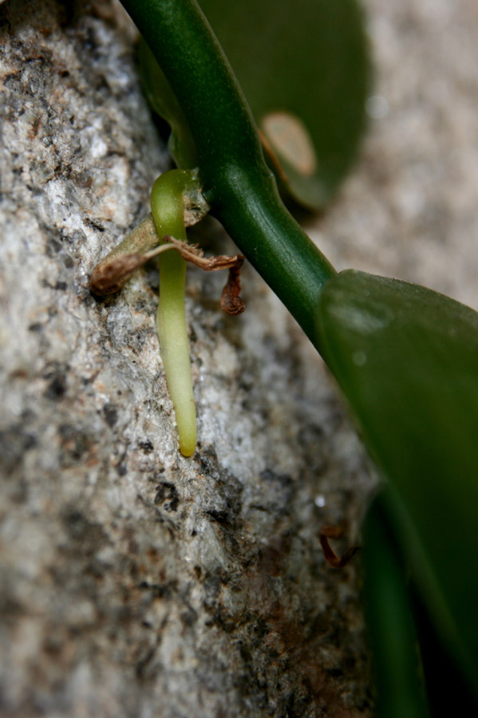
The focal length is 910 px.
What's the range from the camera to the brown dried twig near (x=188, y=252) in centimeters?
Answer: ~11.8 cm
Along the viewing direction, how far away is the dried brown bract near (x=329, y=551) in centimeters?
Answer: ~12.5 cm
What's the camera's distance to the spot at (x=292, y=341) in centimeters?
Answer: ~15.4 cm
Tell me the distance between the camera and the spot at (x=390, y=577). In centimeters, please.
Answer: ~11.8 cm
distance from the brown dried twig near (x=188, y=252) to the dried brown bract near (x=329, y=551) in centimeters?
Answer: ~4.5 cm
